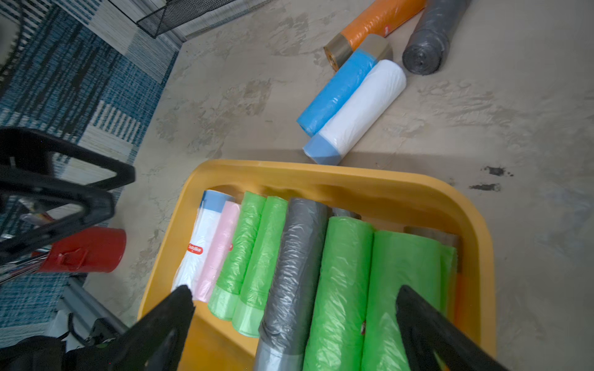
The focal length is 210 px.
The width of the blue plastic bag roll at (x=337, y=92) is 0.04 m.
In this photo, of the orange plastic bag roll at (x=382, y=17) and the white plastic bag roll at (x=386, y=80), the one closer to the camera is the white plastic bag roll.
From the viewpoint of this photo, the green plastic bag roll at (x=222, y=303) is 0.26 m away.
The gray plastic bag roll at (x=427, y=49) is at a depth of 0.24 m.
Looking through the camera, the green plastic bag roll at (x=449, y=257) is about 0.15 m away.
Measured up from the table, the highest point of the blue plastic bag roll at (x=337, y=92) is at 0.04 m.
